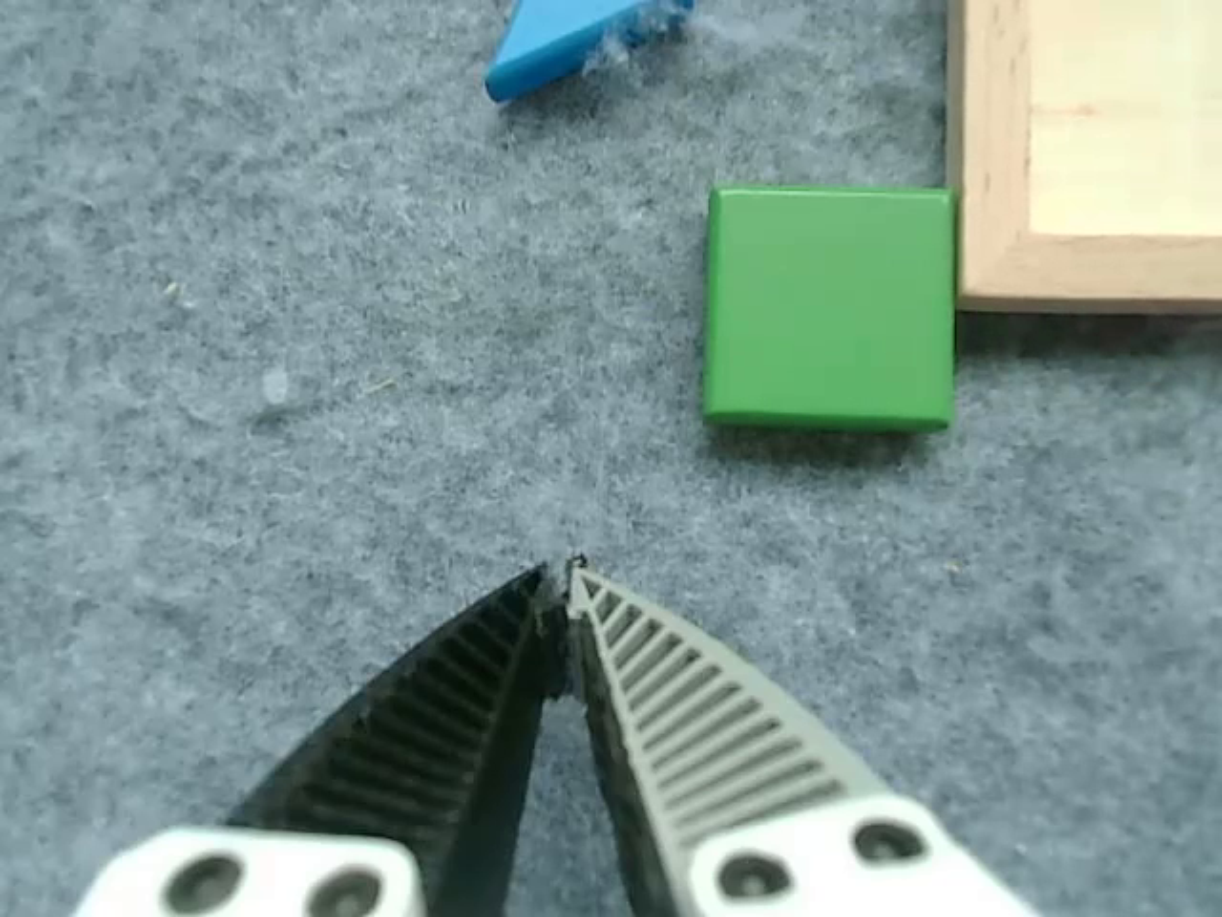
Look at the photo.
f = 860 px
<question>With the gripper opened to 1.6 centimeters, will the green square fit between the fingers? Return a boolean.</question>
<answer>false</answer>
<question>Could you work out the distance between the green square at 829,335 and the small blue triangle at 554,37?</question>
<answer>6.1 centimeters</answer>
<question>camera to the small blue triangle distance pls</question>
<answer>13.0 centimeters</answer>
